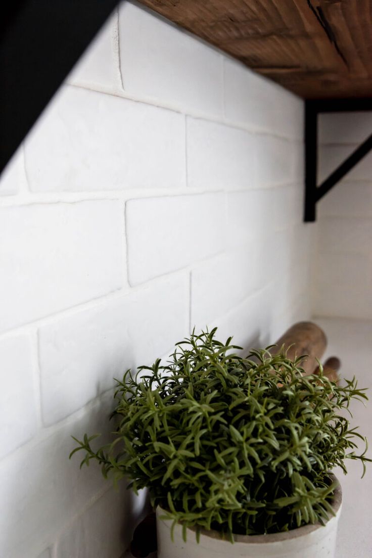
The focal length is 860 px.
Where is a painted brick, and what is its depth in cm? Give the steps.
Pixel: (104, 144)
Endpoints: (26, 143), (183, 145)
Apparent size = √((183 - 26)² + (145 - 143)²) = 157 px
Real size ≈ 12.3 cm
Distance from the camera = focal length × real size / apparent size = 860 × 12.3 / 157 = 67.4 cm
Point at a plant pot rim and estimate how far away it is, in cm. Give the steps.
Pixel: (283, 533)
Endpoints: (187, 528), (339, 511)
Apparent size = √((339 - 187)² + (528 - 511)²) = 153 px
Real size ≈ 11.1 cm
Distance from the camera = focal length × real size / apparent size = 860 × 11.1 / 153 = 62.4 cm
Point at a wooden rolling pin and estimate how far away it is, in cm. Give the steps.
Pixel: (303, 344)
Endpoints: (281, 336), (324, 351)
Apparent size = √((324 - 281)² + (351 - 336)²) = 46 px
Real size ≈ 5.6 cm
Distance from the camera = focal length × real size / apparent size = 860 × 5.6 / 46 = 104.7 cm
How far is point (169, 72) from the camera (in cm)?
76.4
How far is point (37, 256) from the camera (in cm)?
61.6
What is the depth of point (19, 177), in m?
0.598
